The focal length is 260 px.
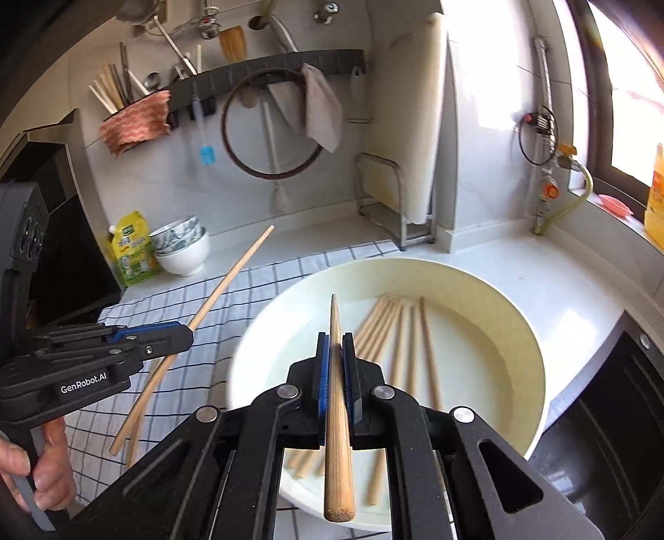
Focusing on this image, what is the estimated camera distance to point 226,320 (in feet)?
1.252

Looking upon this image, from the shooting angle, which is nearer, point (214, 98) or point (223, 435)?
point (223, 435)

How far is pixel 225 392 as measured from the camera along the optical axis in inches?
10.49

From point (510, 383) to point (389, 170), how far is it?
0.398 m

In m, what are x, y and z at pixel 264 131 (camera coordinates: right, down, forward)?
(-0.157, -0.345, 0.489)

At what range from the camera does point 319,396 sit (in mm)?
79

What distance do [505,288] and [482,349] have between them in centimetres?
17.7

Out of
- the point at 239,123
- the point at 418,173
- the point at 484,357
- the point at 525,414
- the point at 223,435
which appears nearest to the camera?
the point at 223,435

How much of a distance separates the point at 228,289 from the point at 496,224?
565mm

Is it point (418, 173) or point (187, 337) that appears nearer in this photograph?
point (187, 337)

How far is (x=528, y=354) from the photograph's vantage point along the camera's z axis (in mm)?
187

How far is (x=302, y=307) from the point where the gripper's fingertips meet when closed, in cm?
18.7

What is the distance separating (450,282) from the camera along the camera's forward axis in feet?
0.959

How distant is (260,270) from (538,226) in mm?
640

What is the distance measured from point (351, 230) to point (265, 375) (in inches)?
16.08

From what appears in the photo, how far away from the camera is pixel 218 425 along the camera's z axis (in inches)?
2.39

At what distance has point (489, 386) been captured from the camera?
212mm

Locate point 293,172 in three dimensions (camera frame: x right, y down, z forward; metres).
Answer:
(-0.085, -0.236, 0.500)

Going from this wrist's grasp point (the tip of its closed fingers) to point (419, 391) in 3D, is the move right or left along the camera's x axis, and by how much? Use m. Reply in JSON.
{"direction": "right", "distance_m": 0.083}

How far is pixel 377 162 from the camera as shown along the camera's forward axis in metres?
0.472

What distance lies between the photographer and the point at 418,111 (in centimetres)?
32.5

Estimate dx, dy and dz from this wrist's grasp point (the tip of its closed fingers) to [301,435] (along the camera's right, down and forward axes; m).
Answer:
(-0.010, 0.008, -0.065)

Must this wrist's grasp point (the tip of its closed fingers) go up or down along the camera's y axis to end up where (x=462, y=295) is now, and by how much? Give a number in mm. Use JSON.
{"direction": "up", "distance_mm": 22}

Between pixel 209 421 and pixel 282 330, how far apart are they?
235 millimetres

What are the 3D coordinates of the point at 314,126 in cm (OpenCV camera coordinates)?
(-3.7, -30.6, 43.0)

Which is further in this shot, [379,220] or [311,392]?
[379,220]

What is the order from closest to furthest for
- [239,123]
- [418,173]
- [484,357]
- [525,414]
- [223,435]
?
[223,435] → [525,414] → [484,357] → [418,173] → [239,123]
